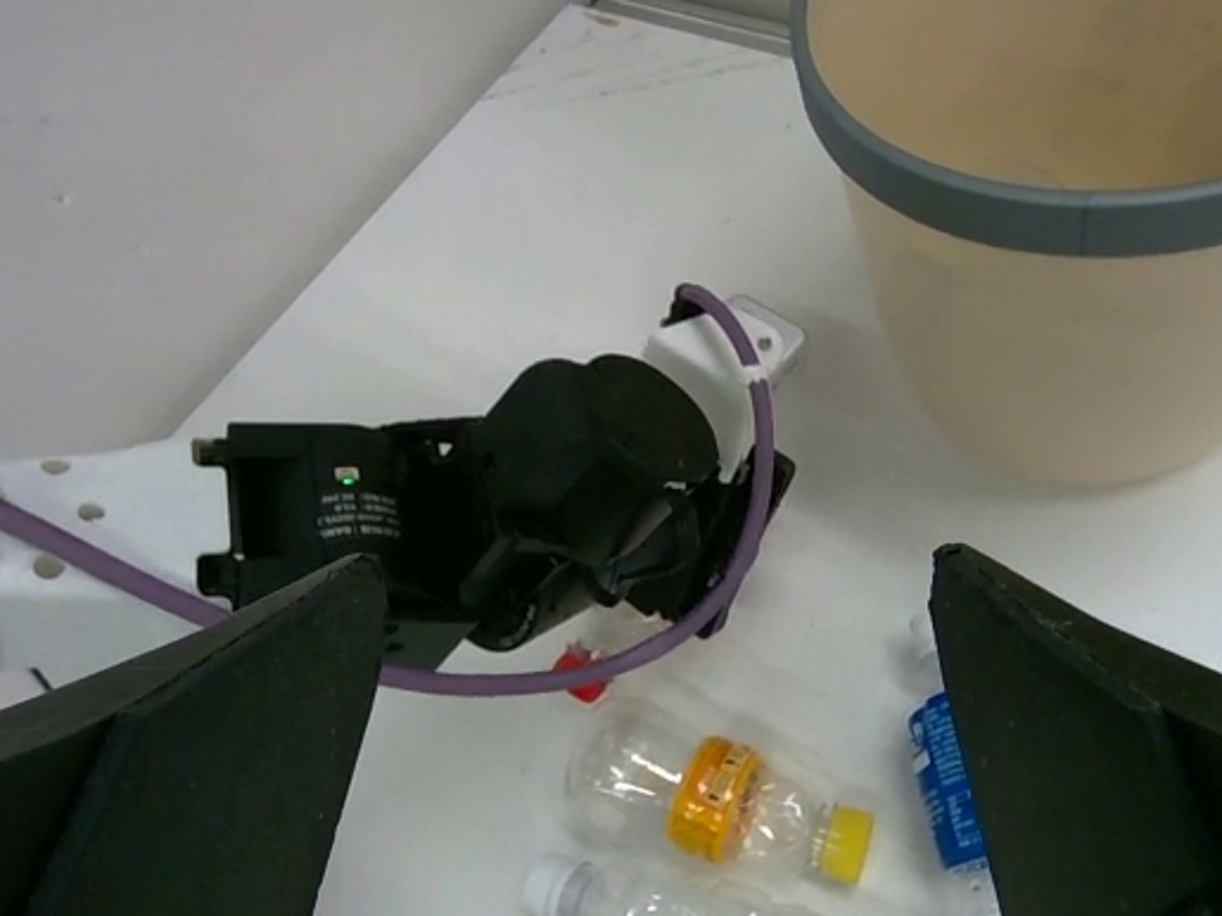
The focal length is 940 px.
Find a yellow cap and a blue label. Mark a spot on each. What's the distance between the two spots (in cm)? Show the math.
Yellow cap: at (845, 843), depth ≈ 42.4 cm
Blue label: at (936, 748), depth ≈ 41.3 cm
Gap across the image ≈ 6.0 cm
Depth gap = 42.4 - 41.3 = 1.1 cm
Straight-line distance = √(gap across the image² + depth gap²) = √(6.0² + 1.1²) = 6.1 cm
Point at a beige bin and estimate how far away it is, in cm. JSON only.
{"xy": [1116, 103], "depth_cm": 51.3}
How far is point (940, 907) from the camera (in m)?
0.428
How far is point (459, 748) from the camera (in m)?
0.536
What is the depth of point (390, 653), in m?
0.311
